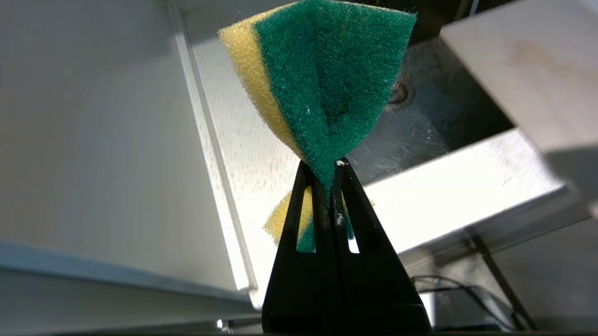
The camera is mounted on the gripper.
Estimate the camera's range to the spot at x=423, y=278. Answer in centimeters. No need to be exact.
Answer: 111 cm
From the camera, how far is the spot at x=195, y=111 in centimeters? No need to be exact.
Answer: 46 cm
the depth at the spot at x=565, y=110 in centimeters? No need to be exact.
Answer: 43 cm
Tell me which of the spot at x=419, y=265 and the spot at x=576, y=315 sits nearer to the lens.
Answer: the spot at x=576, y=315
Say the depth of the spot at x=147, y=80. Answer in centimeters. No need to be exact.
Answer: 33 cm
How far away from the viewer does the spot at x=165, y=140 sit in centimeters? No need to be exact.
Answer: 31 cm
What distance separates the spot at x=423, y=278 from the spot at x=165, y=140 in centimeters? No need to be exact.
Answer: 109 cm
